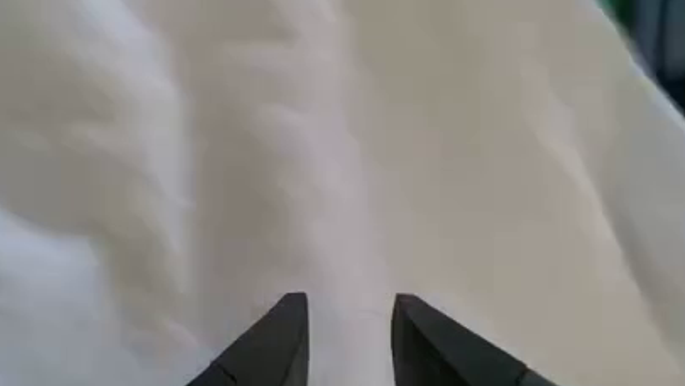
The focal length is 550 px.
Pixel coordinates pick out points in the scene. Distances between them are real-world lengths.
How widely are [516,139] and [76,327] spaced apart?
0.18m

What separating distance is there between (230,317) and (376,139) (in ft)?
0.26

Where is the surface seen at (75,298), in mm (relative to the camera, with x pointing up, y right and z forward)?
(-25, -64, 123)

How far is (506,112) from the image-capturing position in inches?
9.09

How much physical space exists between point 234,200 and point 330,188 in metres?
0.03

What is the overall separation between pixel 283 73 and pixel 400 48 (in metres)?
0.05

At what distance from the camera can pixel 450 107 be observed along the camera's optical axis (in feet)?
0.70

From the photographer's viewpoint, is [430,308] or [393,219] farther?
[393,219]

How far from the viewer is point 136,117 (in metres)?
0.14

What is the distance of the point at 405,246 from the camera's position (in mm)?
193

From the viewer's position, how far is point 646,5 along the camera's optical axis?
31.1cm

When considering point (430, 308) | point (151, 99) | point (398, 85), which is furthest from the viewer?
point (398, 85)

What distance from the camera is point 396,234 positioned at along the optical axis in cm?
19.1

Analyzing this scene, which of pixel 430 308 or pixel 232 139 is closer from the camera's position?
pixel 430 308

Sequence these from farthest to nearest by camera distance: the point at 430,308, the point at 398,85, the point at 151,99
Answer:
the point at 398,85 → the point at 151,99 → the point at 430,308

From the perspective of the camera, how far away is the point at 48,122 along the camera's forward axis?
4.86 inches

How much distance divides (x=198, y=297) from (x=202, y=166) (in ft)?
0.12

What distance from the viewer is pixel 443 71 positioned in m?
0.21

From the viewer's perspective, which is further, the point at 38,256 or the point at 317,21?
the point at 317,21

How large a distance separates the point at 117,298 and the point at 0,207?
0.113 feet

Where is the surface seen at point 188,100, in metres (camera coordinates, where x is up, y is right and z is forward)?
(0.025, -0.043, 0.149)

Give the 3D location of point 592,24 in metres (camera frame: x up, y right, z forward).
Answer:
(0.076, 0.113, 0.267)

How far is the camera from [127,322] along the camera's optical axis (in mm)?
131
